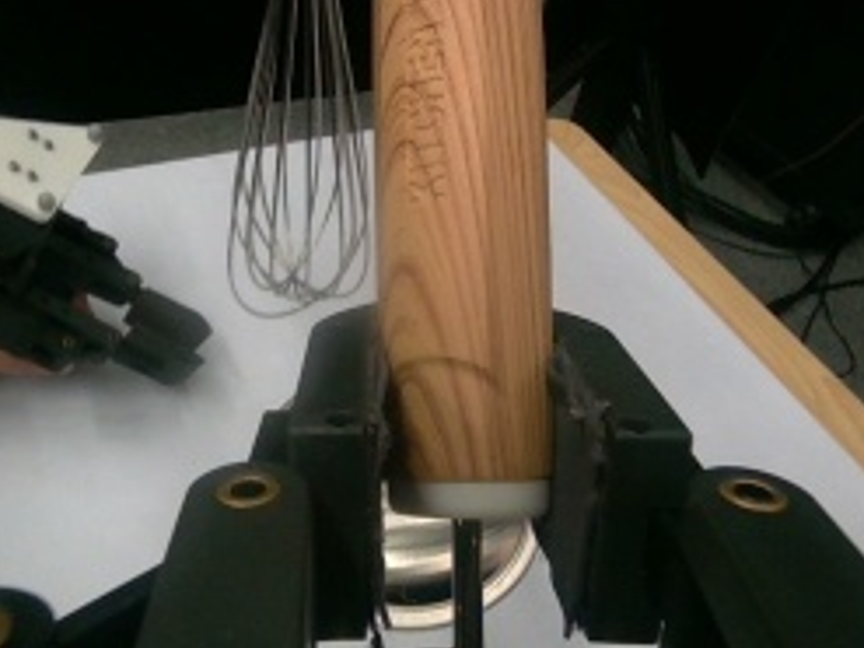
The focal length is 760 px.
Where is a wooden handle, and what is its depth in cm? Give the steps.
Pixel: (459, 50)
Endpoints: (377, 220), (545, 217)
Size in the image = √((545 - 377)² + (220 - 217)²) = 168 px
Physical size ≈ 2.1 cm
Depth = focal length · physical size / size in the image = 760 · 2.1 / 168 = 9.5 cm
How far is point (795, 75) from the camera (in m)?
1.485
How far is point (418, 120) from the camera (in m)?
0.096
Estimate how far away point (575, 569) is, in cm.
8.1
